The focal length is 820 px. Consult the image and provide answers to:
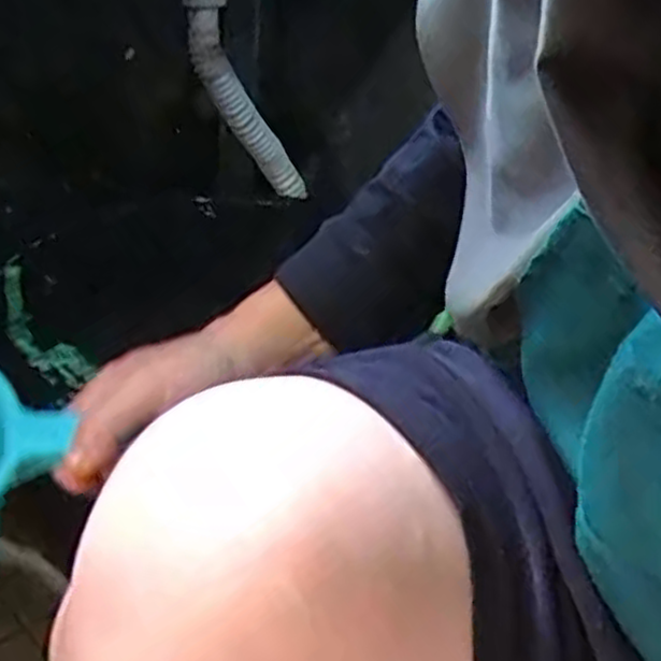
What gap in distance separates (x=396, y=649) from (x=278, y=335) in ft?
0.786

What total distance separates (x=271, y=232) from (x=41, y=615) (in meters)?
0.504

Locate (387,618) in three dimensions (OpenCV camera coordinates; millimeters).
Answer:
(14, 73, 211)

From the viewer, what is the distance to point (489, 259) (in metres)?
0.292

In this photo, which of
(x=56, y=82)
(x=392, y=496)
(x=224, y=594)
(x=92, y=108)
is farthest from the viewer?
(x=92, y=108)

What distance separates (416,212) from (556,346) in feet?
0.626

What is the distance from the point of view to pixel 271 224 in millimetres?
1015

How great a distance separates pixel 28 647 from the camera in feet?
2.371

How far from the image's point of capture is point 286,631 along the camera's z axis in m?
0.203

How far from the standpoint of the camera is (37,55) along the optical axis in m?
0.777

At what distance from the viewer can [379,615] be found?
21.0 cm

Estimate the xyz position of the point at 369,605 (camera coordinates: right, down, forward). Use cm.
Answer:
(1.0, 6.9, 20.9)

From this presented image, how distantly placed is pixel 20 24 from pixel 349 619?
660mm

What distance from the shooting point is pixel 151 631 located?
0.208 metres

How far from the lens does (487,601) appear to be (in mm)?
240

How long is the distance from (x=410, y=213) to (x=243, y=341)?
112mm

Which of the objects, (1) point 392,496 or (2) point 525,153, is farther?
(2) point 525,153

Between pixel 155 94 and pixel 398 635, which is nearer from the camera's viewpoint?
pixel 398 635

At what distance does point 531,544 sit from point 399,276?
0.227 meters

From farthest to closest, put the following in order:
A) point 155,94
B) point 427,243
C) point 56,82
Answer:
point 155,94 → point 56,82 → point 427,243

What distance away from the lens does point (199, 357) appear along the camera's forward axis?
412 millimetres

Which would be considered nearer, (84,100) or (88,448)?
(88,448)

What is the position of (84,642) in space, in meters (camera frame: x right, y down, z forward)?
(-0.065, 0.083, 0.222)
